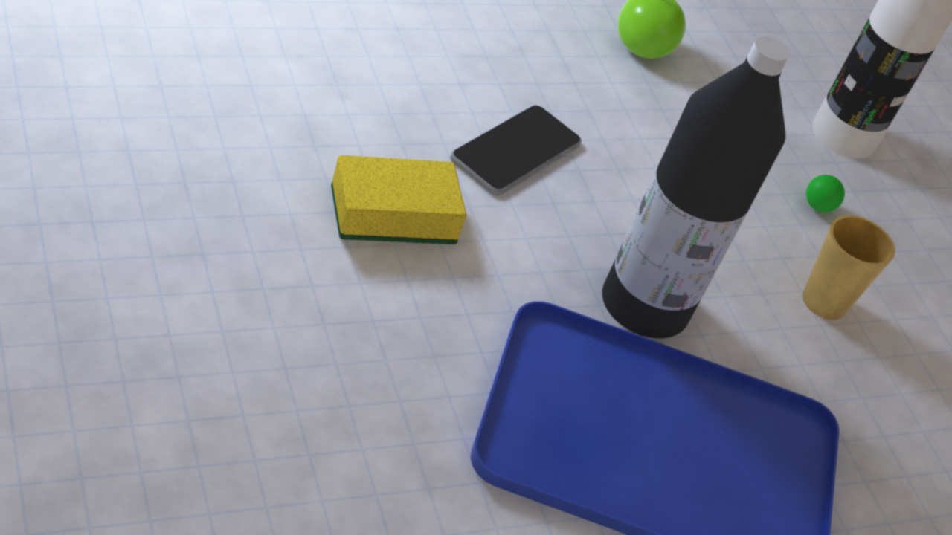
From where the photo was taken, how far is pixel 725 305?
1.461m

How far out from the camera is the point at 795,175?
1628mm

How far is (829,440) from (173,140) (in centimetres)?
66.5

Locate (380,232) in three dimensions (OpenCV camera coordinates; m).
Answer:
(-0.088, -0.032, 1.392)

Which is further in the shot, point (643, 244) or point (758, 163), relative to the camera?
point (643, 244)

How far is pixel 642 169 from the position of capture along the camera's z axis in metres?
1.571

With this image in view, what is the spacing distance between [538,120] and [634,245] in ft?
0.858

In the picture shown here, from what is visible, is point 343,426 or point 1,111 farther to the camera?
point 1,111

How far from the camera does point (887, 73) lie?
159.3cm

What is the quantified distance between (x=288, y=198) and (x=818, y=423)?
1.732 feet

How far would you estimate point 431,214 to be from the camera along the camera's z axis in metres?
1.387

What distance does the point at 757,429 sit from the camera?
1.356 m

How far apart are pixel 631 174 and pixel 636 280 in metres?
0.219

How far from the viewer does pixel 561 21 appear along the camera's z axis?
5.623 ft

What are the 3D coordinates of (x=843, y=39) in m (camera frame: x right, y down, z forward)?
(0.445, -0.276, 1.837)

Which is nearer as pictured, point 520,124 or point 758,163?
point 758,163

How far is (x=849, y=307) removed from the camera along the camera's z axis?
1.479 meters
